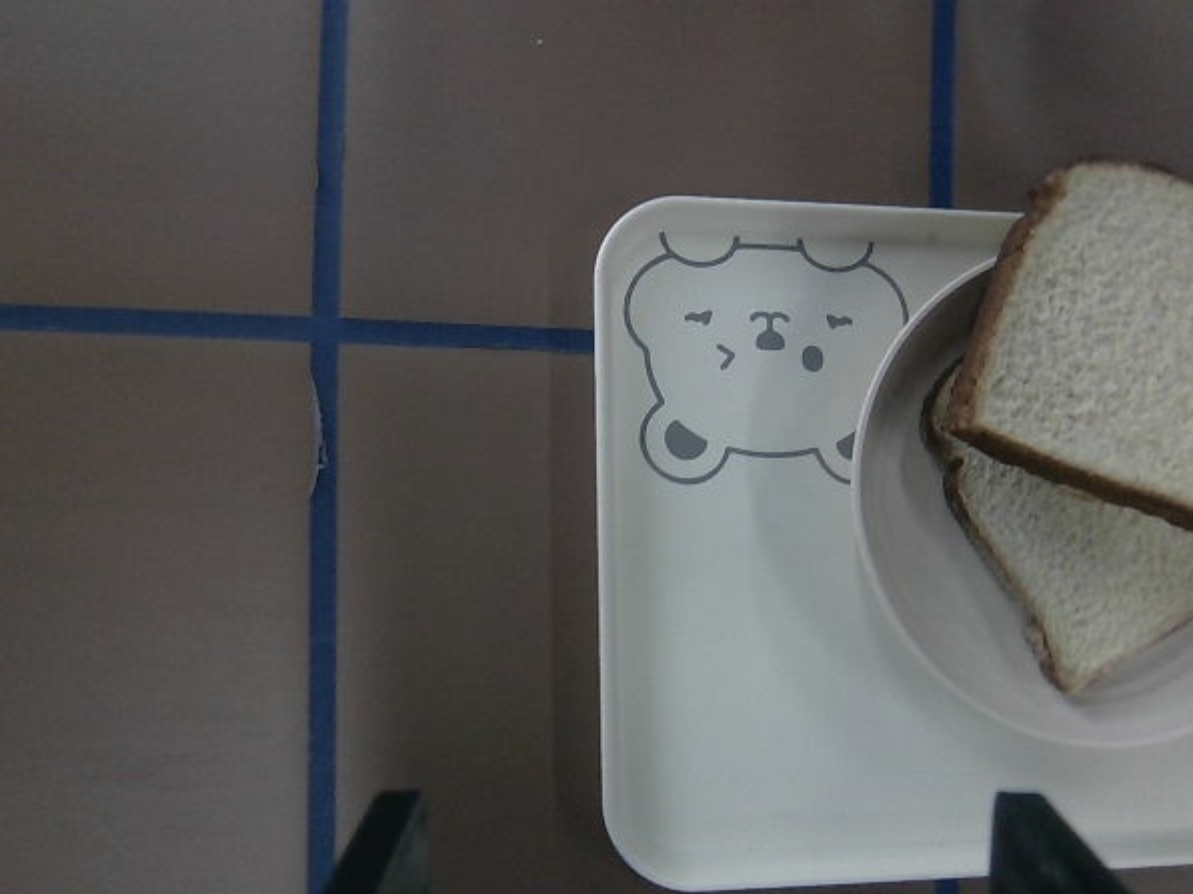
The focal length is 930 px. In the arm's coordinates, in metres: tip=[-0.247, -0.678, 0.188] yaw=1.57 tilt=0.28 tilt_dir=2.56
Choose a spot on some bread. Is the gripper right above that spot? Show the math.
Bread: at (1111, 369)
Going straight down, the gripper lands at: (589, 694)
Gap right in the picture ≈ 0.173 m
Gap up in the picture ≈ 0.111 m
Picture right, in the arm's axes = (cos(yaw), sin(yaw)) = (cos(1.57), sin(1.57)) = (0.001, 1.000)
Picture up, in the arm's axes = (-sin(yaw), cos(yaw)) = (-1.000, 0.001)
Move = gap right * picture right + gap up * picture up = 0.173 * (0.001, 1.000) + 0.111 * (-1.000, 0.001) = (-0.111, 0.173) m
Goal = tip + move = (-0.247, -0.678) + (-0.111, 0.173) = (-0.358, -0.505) m
Length of the move = sqrt((-0.111)^2 + 0.173^2) = 0.206 m
Lined up (within 0.02 m)? 0.206 >= 0.02, so no
